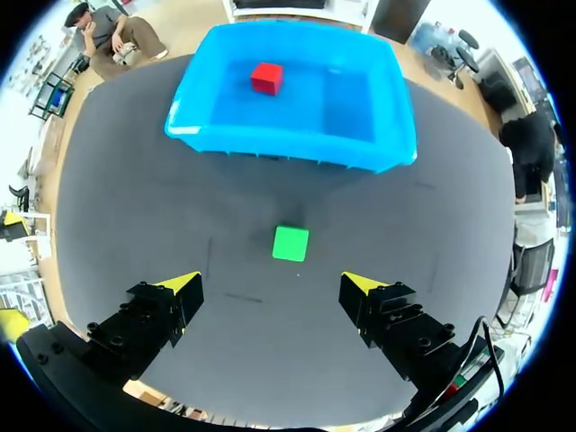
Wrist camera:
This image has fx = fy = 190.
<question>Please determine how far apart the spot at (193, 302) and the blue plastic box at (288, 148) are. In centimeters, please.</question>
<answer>14.7 centimeters</answer>
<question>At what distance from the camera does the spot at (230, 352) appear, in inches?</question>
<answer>7.8 inches</answer>
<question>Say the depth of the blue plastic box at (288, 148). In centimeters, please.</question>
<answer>17.2 centimeters</answer>
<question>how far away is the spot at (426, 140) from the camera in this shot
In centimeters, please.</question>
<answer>19.8 centimeters</answer>
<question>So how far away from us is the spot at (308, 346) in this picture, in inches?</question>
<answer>7.6 inches</answer>
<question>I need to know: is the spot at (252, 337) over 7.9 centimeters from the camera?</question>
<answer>yep</answer>
